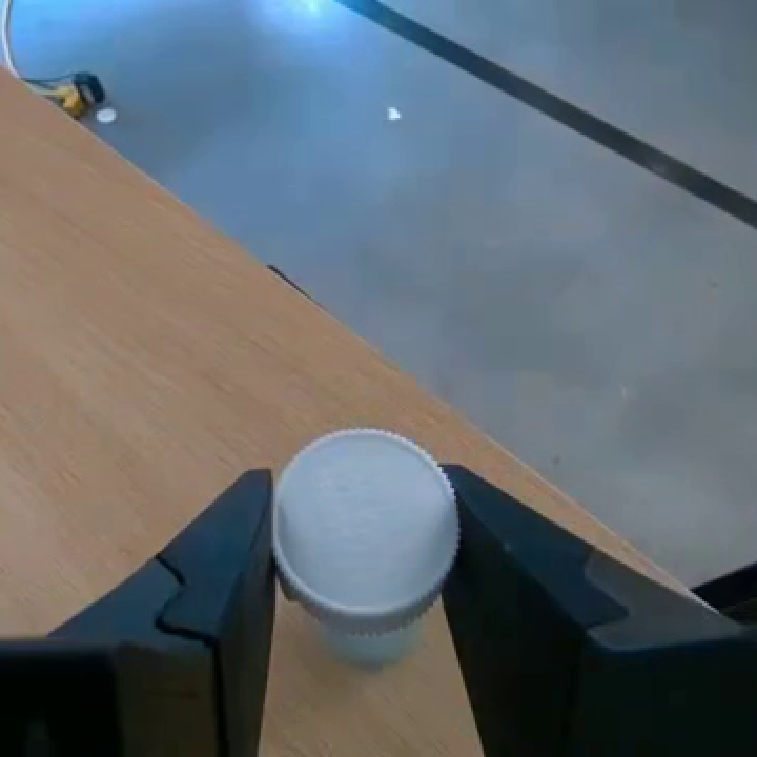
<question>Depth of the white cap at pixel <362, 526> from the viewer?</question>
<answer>9.0 centimetres</answer>
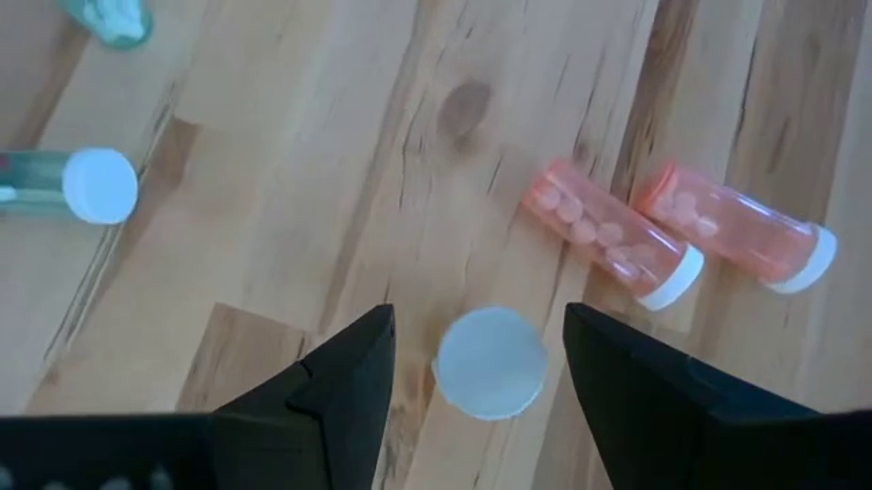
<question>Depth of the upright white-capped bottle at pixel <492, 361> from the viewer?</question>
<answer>10.6 centimetres</answer>
